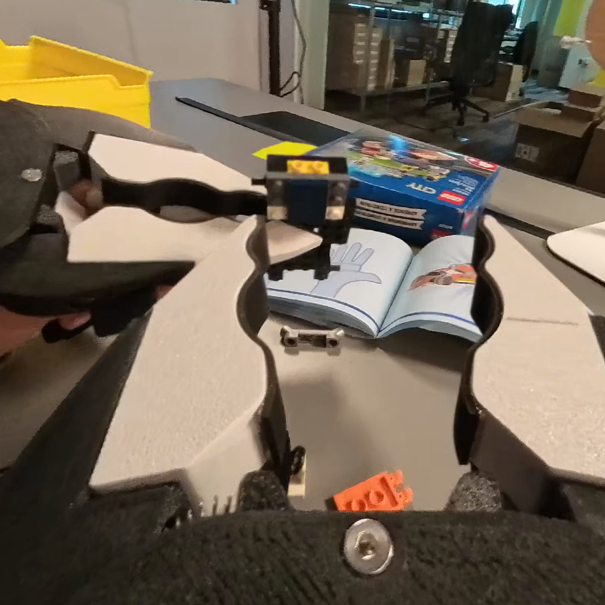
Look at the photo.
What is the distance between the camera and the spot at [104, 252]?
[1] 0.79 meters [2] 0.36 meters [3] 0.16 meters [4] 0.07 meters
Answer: 3
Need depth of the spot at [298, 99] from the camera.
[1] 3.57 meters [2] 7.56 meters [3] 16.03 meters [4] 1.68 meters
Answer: 1
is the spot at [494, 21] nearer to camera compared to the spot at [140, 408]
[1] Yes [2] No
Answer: 2
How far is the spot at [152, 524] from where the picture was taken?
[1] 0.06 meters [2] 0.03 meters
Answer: 1
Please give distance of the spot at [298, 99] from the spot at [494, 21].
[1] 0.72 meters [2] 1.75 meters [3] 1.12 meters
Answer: 2
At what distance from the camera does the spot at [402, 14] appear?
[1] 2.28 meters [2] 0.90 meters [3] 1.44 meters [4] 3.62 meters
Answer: 4
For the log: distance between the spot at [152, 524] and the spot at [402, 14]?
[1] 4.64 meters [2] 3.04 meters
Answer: 1
